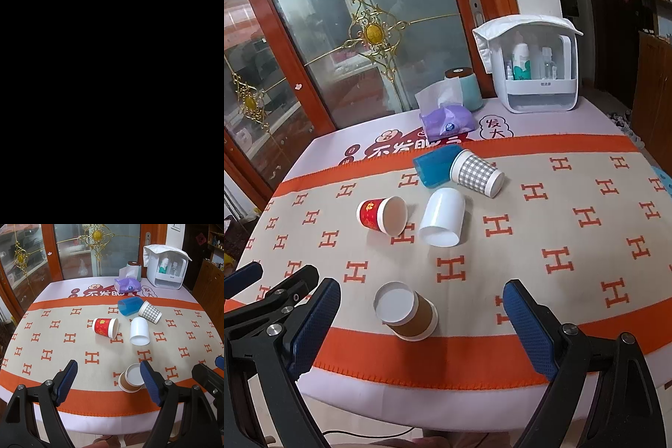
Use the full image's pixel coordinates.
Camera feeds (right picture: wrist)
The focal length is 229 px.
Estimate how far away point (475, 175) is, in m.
0.404
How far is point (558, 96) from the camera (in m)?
0.534
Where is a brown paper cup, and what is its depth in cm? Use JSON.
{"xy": [410, 315], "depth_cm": 25.2}
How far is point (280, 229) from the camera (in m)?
0.562
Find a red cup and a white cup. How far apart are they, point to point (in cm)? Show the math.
Red cup: pixel (384, 215), depth ≈ 39.1 cm
White cup: pixel (443, 217), depth ≈ 36.0 cm
Gap in the image plane ≈ 9.9 cm
Depth gap = 39.1 - 36.0 = 3.1 cm
Distance = sqrt(gap in the image plane^2 + depth gap^2) = sqrt(9.9^2 + 3.1^2) = 10.4 cm
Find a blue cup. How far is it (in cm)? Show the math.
Pixel: (435, 167)
Edge pixels: (435, 149), (448, 181)
Size in pixels = sqrt((448 - 435)^2 + (181 - 149)^2) = 35 px
Real size ≈ 7.3 cm
Distance = focal length * real size / size in pixels = 229 * 7.3 / 35 = 47.8 cm
